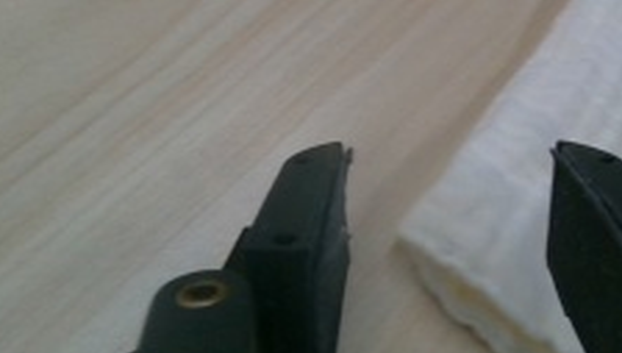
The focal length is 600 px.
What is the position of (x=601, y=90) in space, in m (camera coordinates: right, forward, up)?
(0.083, 0.163, 0.025)

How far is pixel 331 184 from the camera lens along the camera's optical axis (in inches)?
3.54

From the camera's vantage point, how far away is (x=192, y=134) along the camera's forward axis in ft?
0.466

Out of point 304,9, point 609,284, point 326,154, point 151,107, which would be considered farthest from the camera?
point 304,9

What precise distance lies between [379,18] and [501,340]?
9.3 centimetres

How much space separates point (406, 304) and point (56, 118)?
0.282 feet

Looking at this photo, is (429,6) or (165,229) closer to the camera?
(165,229)

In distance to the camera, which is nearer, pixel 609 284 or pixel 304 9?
pixel 609 284

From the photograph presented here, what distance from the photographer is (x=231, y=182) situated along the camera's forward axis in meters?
0.138

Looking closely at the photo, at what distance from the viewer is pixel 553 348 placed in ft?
0.404

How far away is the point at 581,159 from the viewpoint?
8.7cm

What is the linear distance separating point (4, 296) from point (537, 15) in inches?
6.29

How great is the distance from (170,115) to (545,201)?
91mm

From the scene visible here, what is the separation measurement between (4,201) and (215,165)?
4.1cm

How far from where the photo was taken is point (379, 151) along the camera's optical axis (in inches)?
5.83

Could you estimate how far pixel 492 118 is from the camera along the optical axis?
0.155 metres

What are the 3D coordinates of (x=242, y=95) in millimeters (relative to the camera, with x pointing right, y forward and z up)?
(-16, 149, 20)

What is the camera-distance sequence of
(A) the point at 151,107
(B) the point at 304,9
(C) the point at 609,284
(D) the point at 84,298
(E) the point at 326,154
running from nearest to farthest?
1. (C) the point at 609,284
2. (E) the point at 326,154
3. (D) the point at 84,298
4. (A) the point at 151,107
5. (B) the point at 304,9

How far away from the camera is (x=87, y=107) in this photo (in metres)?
0.141

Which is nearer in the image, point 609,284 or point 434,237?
point 609,284

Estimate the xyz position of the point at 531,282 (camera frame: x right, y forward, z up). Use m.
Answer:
(0.049, 0.129, -0.023)

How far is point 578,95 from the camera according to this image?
161mm
